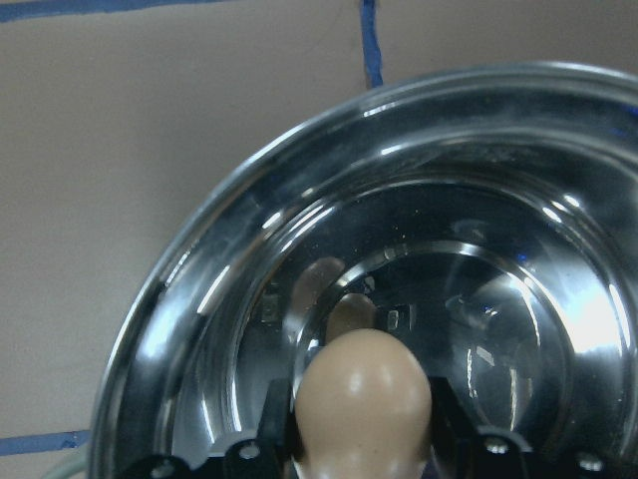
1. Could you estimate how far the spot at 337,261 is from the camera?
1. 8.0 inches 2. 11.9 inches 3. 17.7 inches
1
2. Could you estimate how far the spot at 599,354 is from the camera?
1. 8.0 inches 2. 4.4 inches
1
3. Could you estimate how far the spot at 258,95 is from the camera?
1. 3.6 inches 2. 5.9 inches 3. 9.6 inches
3
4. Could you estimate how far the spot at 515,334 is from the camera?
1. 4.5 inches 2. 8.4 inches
2
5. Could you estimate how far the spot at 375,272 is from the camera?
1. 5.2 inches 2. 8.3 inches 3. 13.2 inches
2
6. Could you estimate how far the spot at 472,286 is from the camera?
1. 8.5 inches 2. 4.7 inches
1
